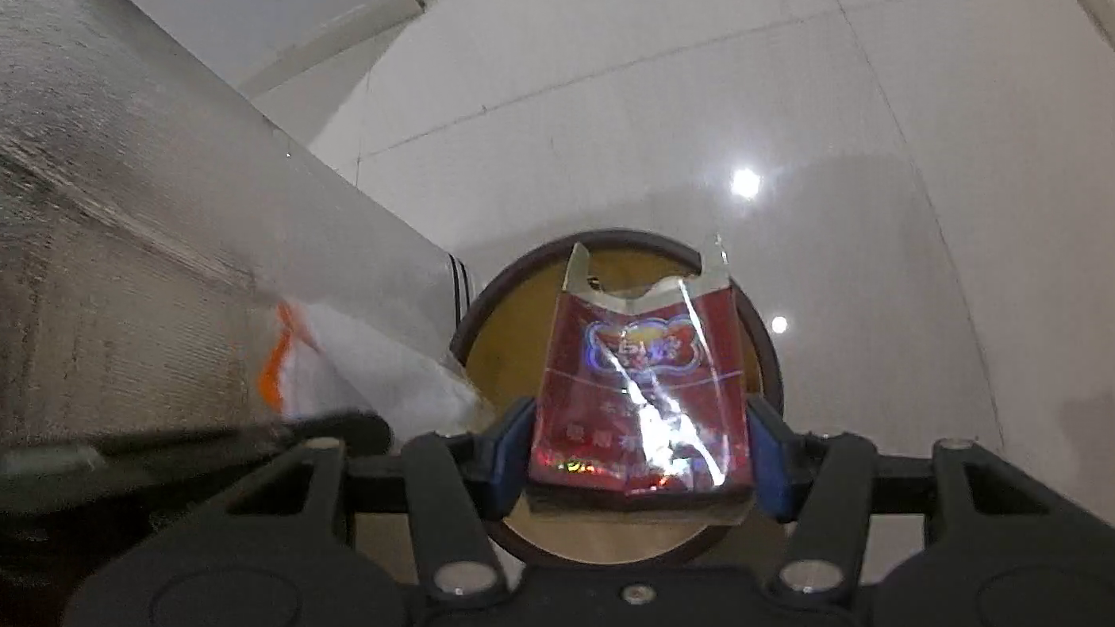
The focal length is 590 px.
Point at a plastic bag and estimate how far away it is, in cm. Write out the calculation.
Position in the image: (641, 397)
Edge pixels: (544, 375), (743, 380)
Span in the image = √((743 - 544)² + (380 - 375)²) = 199 px
Physical span ≈ 4.5 cm
Depth = focal length · physical span / span in the image = 590 · 4.5 / 199 = 13.3 cm
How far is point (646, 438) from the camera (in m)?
0.123
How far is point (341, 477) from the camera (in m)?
0.078
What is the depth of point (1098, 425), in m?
0.491
